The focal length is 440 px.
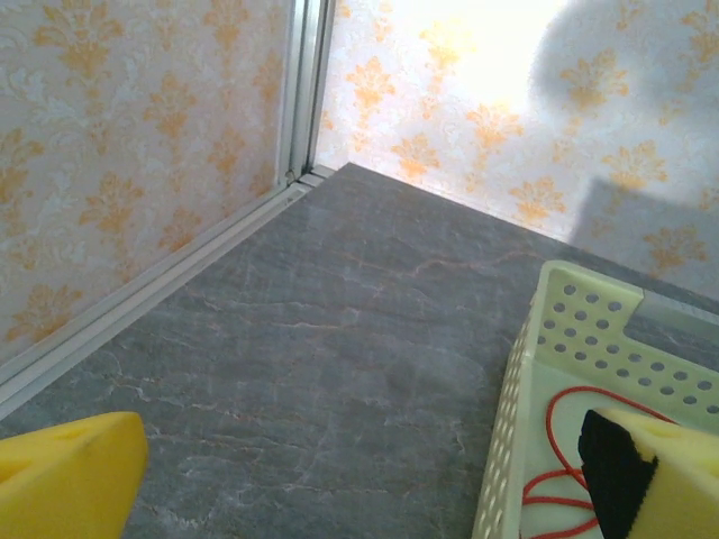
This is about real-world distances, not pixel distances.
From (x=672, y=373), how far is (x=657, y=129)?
9.31 inches

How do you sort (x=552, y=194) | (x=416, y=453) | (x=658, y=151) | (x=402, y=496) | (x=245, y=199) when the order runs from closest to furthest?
1. (x=402, y=496)
2. (x=416, y=453)
3. (x=658, y=151)
4. (x=552, y=194)
5. (x=245, y=199)

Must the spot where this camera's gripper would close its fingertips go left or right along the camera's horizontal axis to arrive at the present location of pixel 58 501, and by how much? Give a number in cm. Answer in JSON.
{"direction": "left", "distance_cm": 4.8}

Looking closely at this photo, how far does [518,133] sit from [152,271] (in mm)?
385

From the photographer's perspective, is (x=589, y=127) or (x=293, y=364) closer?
(x=293, y=364)

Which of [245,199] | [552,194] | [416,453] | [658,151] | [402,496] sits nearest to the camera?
[402,496]

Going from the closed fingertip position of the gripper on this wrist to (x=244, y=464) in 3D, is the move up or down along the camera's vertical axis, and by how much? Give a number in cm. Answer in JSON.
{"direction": "down", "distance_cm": 6.9}

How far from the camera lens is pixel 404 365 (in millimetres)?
308

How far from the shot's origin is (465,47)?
435 millimetres

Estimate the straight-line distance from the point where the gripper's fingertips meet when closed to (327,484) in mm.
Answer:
163

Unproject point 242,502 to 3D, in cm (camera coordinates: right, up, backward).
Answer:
(-5.6, -11.7, -22.0)

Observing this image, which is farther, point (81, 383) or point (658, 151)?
point (658, 151)

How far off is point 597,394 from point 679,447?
27.5 cm

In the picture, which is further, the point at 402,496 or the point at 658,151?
the point at 658,151

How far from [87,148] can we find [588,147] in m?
0.44

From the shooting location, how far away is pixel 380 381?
0.964ft

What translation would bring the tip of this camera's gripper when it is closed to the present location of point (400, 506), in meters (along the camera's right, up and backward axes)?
(0.023, -0.090, -0.138)

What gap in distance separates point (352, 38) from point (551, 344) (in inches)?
14.63

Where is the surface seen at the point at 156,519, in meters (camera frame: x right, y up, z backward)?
(-0.094, -0.118, -0.208)

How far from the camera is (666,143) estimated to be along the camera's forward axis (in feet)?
1.33

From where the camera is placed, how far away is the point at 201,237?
453mm

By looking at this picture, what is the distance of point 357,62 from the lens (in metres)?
0.48

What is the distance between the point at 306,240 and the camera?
40.4 cm

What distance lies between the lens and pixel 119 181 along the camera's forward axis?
339 mm

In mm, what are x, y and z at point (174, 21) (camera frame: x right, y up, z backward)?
(-134, 186, -328)

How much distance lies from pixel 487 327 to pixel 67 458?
0.32 m

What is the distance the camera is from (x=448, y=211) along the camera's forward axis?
49.5 cm
